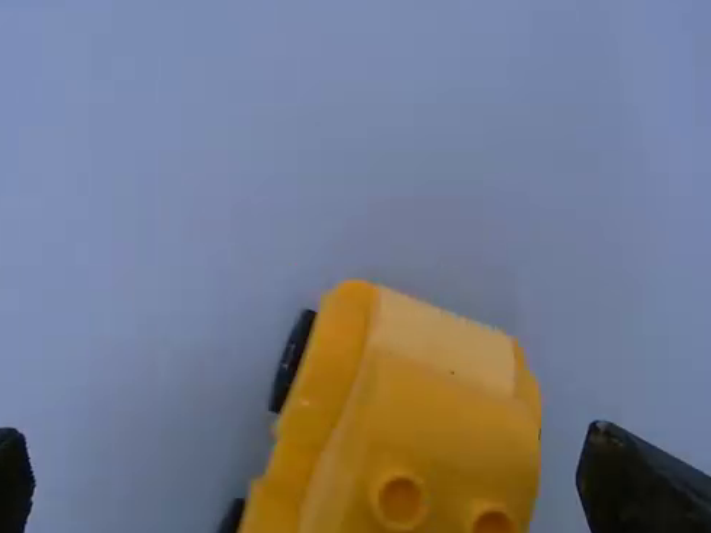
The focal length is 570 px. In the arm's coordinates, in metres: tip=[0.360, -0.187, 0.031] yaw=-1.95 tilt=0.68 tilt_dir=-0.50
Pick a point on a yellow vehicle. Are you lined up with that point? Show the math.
Yellow vehicle: pixel (437, 485)
Spot straight below the gripper: (294, 445)
Error right in the image ≈ 0.022 m
Error up in the image ≈ -0.004 m
Image right, in the arm's axes = (cos(yaw), sin(yaw)) = (cos(-1.95), sin(-1.95)) = (-0.370, -0.929)
Image up, in the arm's axes = (-sin(yaw), cos(yaw)) = (0.929, -0.370)
Move = error right × image right + error up × image up = 0.022 × (-0.370, -0.929) + (-0.004) × (0.929, -0.370) = (-0.012, -0.019) m
New position = tip + move = (0.360, -0.187) + (-0.012, -0.019) = (0.348, -0.206) m
Length of the move = √((-0.012)² + (-0.019)²) = 0.022 m
Lined up (within 0.02 m)? 0.022 ≥ 0.02, so no
